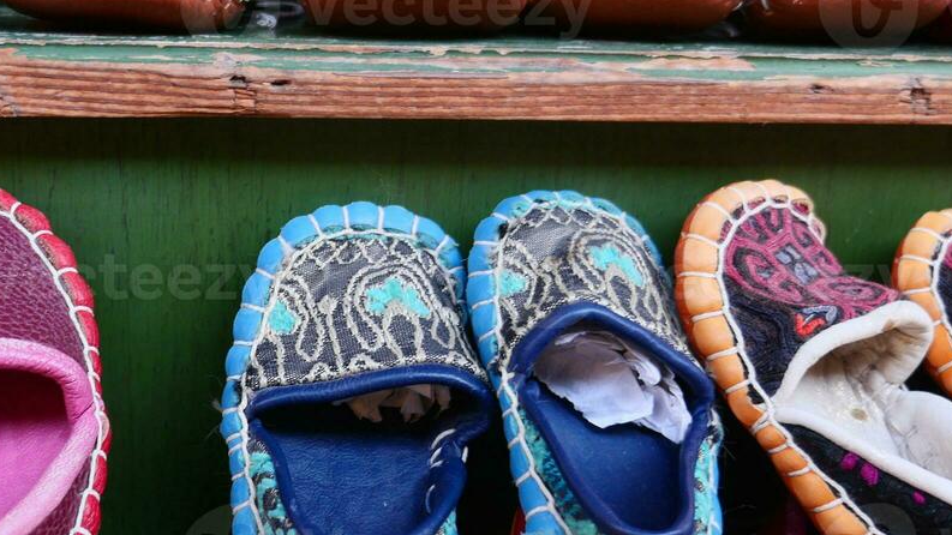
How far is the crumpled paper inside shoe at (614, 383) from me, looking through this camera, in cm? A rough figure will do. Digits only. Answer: 40
